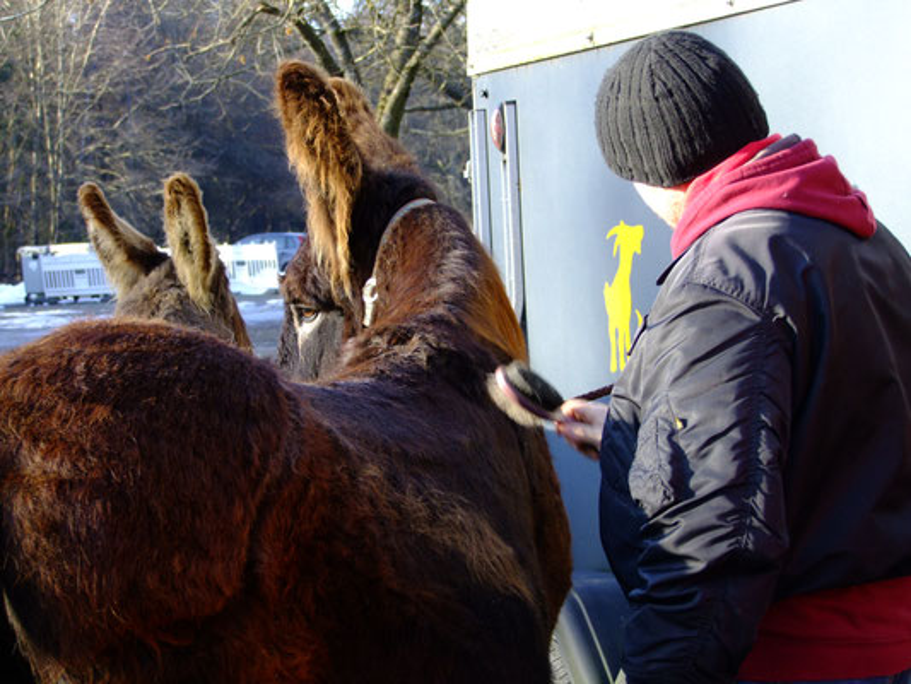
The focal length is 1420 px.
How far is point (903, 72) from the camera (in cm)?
274.4
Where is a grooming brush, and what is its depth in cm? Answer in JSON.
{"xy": [530, 395], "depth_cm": 223.7}
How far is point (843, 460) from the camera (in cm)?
191.0
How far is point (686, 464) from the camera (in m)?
1.851
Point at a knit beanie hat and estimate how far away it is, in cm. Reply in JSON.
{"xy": [674, 110], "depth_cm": 196.0}
